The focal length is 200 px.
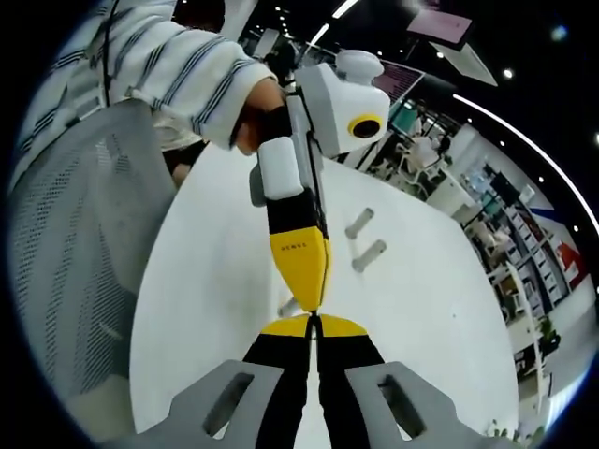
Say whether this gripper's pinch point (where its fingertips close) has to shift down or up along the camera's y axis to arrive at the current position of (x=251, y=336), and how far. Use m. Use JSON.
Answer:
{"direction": "down", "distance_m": 0.052}

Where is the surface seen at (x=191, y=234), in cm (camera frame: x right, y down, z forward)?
(-15.2, 0.8, 22.3)

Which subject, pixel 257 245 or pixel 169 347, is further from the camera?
pixel 257 245

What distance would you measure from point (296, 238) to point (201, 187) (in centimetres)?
25.5

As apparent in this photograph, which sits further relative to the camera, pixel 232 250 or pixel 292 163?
pixel 232 250

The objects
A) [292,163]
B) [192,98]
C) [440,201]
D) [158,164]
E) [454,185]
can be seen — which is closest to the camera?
[292,163]

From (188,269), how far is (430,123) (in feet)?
17.999

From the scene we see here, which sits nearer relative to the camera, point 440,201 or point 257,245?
point 257,245

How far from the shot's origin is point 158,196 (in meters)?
0.217

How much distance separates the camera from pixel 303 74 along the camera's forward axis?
0.111 meters

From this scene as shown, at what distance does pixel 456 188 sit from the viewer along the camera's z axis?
257.2 cm

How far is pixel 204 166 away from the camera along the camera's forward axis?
0.313 meters

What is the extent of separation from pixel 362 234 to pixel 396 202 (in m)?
0.274

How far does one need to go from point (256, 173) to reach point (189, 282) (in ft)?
0.495

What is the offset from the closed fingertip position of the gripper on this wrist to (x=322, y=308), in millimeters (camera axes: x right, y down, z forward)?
(13, 41, 115)

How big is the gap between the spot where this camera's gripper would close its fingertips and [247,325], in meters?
0.102

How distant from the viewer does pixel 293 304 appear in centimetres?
20.0

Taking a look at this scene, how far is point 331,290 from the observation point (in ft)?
0.870

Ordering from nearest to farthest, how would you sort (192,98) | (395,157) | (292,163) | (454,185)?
(292,163)
(192,98)
(395,157)
(454,185)

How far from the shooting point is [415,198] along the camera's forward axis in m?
0.714

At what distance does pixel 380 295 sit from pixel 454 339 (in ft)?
0.799

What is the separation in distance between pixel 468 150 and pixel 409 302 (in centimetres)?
600.1

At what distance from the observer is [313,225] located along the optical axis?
99 mm

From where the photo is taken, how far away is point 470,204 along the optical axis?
9.003 feet

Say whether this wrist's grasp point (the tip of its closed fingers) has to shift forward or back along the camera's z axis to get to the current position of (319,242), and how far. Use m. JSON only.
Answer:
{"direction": "back", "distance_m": 0.025}

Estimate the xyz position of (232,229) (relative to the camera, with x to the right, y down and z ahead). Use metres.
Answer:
(-0.105, 0.002, 0.259)

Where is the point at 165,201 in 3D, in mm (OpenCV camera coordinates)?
(-209, -39, 232)
